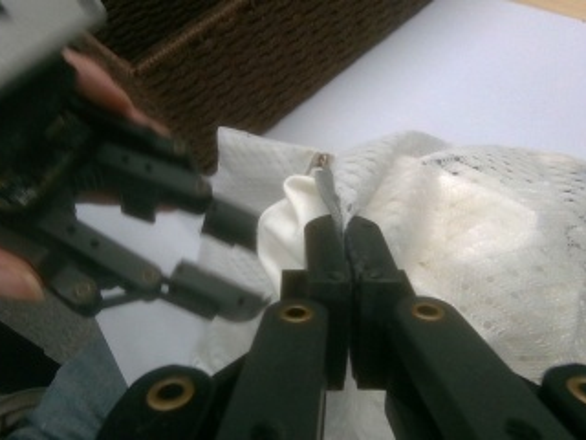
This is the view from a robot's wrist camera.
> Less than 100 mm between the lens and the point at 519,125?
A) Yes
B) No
B
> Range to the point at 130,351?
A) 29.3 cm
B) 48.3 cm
A
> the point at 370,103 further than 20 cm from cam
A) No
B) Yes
B
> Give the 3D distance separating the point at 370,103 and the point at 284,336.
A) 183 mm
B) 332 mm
B
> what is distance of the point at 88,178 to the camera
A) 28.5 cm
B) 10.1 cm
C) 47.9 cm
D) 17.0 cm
D
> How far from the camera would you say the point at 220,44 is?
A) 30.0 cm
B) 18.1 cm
A
